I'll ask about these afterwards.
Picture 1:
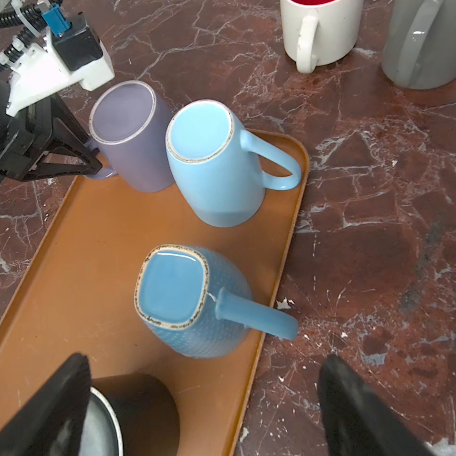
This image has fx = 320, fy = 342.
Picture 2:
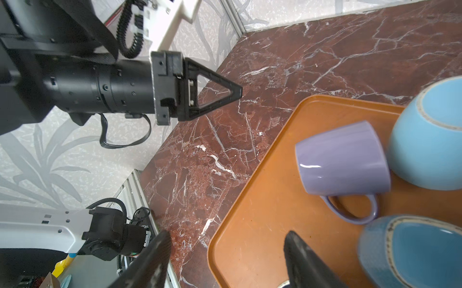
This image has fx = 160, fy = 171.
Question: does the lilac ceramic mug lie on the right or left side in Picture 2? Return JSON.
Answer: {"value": "right"}

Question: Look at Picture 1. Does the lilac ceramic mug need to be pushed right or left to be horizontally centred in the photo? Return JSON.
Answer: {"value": "right"}

